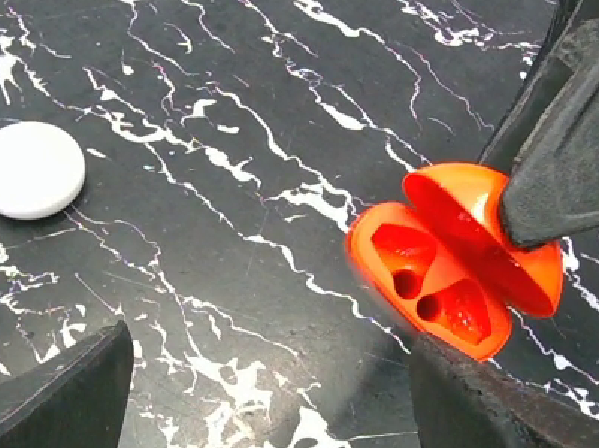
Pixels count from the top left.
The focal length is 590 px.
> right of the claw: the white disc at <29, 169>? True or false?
False.
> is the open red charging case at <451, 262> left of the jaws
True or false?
False.
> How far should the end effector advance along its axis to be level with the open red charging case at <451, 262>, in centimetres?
1.6 cm.
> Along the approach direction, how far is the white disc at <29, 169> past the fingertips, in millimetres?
127 mm.
